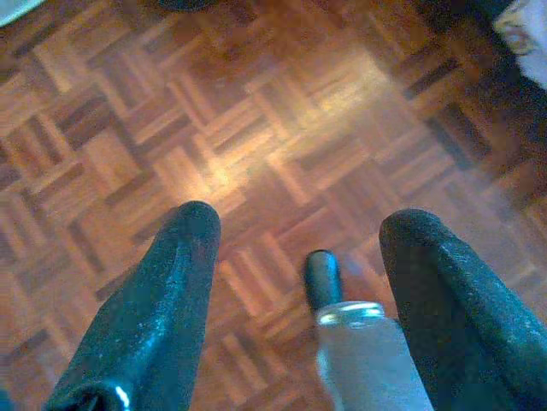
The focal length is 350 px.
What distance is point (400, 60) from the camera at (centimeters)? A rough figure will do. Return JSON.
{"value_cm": 70}
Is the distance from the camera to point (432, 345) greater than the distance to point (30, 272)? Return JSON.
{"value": false}
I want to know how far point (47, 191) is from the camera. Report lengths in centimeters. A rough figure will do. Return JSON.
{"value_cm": 73}
